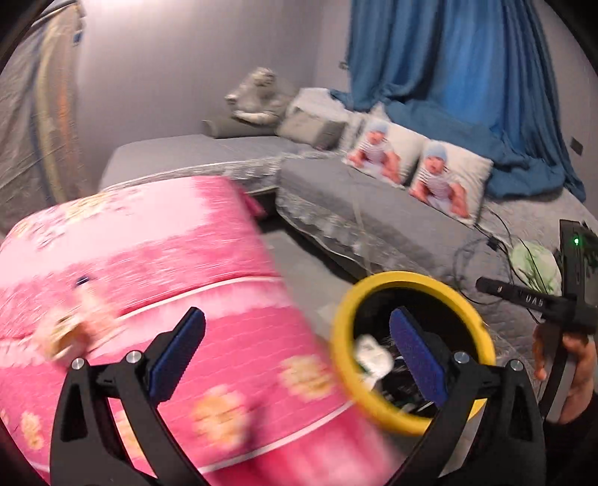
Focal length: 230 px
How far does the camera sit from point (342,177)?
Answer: approximately 41in
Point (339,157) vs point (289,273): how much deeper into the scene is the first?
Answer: approximately 11in
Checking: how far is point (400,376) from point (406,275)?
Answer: approximately 7in
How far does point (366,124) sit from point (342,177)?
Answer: approximately 23in
